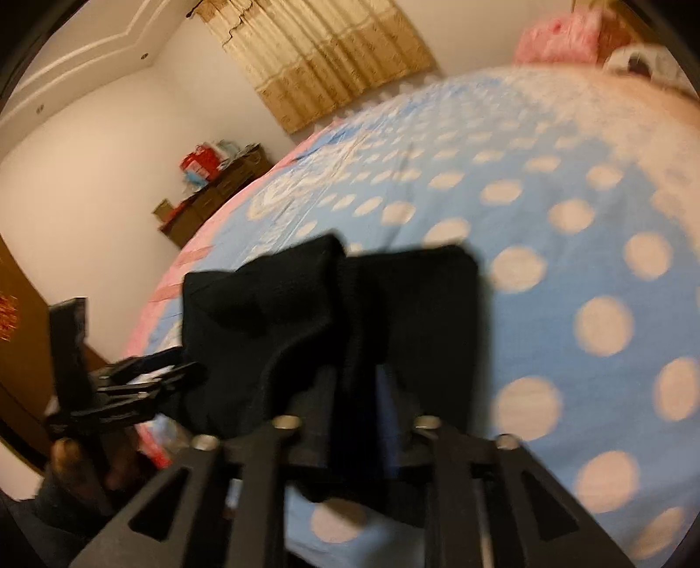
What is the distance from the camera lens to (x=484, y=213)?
0.158 m

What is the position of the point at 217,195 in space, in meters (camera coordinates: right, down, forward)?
(-1.106, -0.860, 1.893)

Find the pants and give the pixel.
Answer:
(271,332)

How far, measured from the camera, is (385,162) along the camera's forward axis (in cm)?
33.1

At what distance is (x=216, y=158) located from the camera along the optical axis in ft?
7.265

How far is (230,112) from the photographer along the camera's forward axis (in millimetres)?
2066

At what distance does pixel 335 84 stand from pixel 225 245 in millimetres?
2023

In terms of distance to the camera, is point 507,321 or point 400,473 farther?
point 507,321

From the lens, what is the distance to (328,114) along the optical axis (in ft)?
6.486

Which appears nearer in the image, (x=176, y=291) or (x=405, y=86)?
(x=176, y=291)

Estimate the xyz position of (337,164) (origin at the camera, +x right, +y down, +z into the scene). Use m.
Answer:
(-0.027, -0.264, 0.473)

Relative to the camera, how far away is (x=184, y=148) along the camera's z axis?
2.103 meters

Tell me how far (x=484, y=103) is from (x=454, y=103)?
9.9 cm

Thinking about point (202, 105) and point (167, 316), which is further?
point (202, 105)

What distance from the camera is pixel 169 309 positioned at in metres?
0.461

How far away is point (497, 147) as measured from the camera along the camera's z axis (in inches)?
8.10

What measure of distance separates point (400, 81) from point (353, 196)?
2121mm

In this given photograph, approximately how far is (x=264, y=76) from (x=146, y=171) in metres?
1.403
